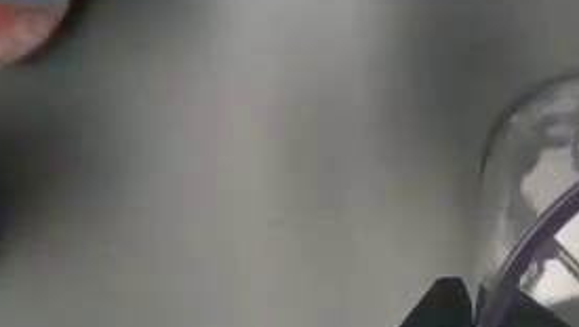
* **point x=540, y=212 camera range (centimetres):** 17.0
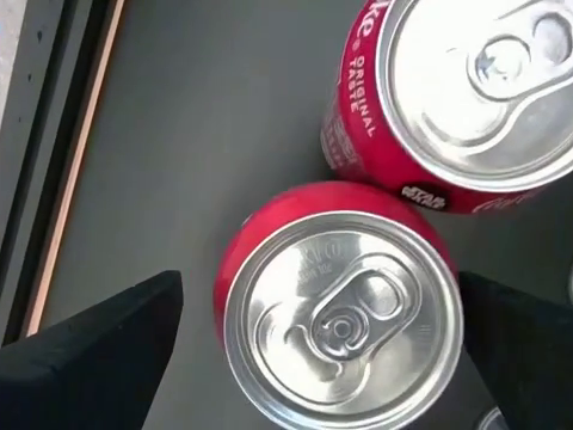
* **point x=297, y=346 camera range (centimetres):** 7.9
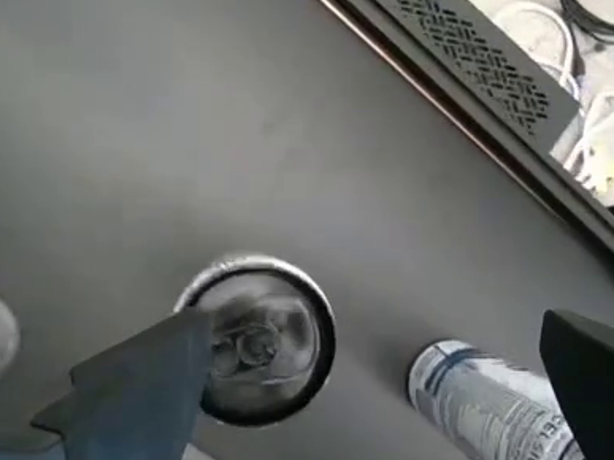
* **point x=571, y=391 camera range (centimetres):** 9.0
